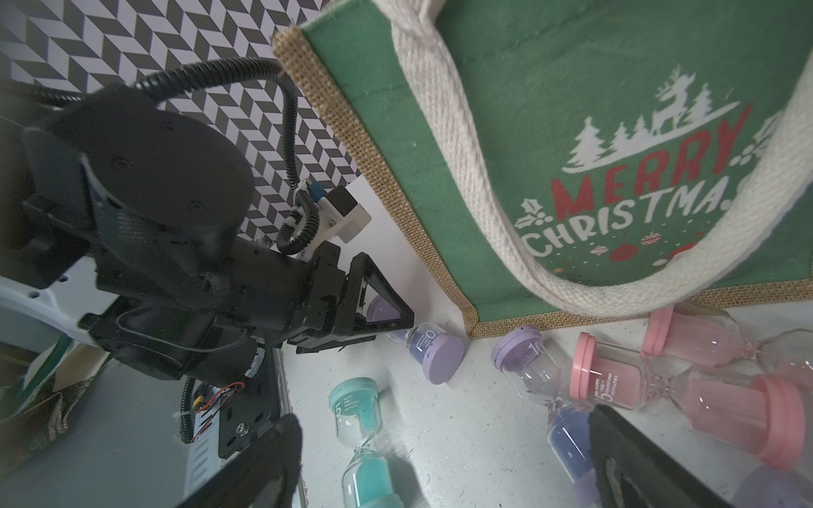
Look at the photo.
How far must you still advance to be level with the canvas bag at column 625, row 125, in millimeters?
67 millimeters
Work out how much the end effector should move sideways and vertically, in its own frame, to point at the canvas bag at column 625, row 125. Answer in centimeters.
8.0 centimeters to the right / 8.4 centimeters up
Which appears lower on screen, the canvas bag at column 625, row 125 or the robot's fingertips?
the robot's fingertips
